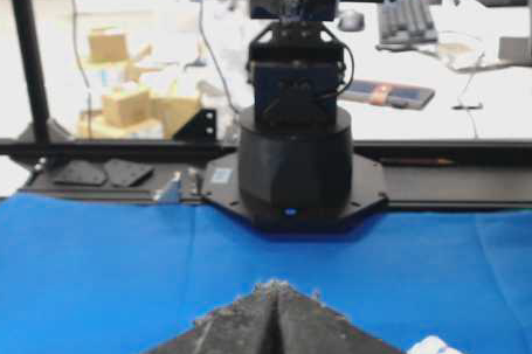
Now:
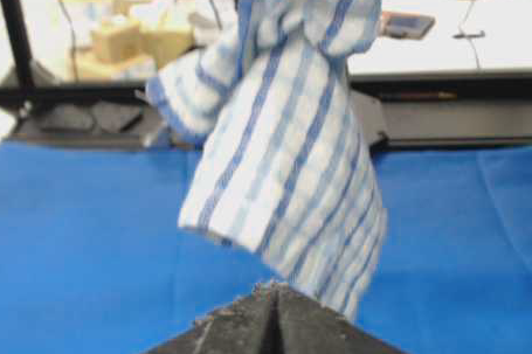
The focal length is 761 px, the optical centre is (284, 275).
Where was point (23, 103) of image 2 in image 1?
[39, 158]
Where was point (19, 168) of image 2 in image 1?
[32, 218]
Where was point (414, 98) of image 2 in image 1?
[414, 163]
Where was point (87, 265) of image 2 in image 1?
[94, 310]
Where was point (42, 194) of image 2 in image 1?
[53, 242]
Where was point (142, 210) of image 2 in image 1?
[149, 260]
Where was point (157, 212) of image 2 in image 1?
[163, 262]
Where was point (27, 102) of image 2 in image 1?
[42, 157]
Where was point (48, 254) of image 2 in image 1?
[57, 298]
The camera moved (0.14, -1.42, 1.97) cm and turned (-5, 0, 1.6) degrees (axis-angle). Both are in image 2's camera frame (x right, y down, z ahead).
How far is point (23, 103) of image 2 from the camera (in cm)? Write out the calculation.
Match in image 1: (39, 158)
Lens distortion: small
Corrected for the turn = (39, 158) rotated by (5, 0, -1.6) degrees = (31, 96)
Shift in x = 31 − 23 = 8 px, too small to triangulate
Depth by eye ≈ 89.3 cm
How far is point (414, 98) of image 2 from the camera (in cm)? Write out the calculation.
Match in image 1: (414, 163)
Lens distortion: small
Corrected for the turn = (414, 163) rotated by (5, 0, -1.6) degrees = (412, 90)
Shift in y = 90 − 98 = -8 px, too small to triangulate
Depth by eye ≈ 88.4 cm
